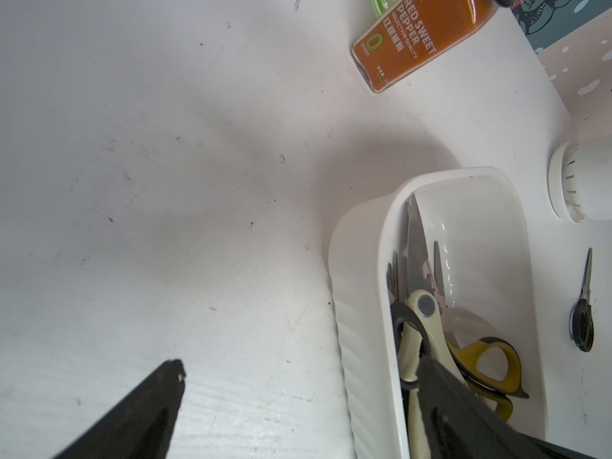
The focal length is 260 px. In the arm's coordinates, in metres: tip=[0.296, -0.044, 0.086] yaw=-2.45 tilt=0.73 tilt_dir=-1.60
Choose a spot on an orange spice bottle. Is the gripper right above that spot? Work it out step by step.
Orange spice bottle: at (419, 29)
Spot straight below the gripper: (240, 317)
Error right in the image ≈ 0.097 m
Error up in the image ≈ 0.170 m
Image right, in the arm's axes = (cos(yaw), sin(yaw)) = (cos(-2.45), sin(-2.45)) = (-0.770, -0.638)
Image up, in the arm's axes = (-sin(yaw), cos(yaw)) = (0.638, -0.770)
Move = error right · image right + error up · image up = 0.097 · (-0.770, -0.638) + 0.170 · (0.638, -0.770) = (0.034, -0.193) m
New position = tip + move = (0.296, -0.044) + (0.034, -0.193) = (0.330, -0.237) m
Length of the move = √(0.034² + (-0.193)²) = 0.196 m
Lined up (within 0.02 m)? 0.196 ≥ 0.02, so no
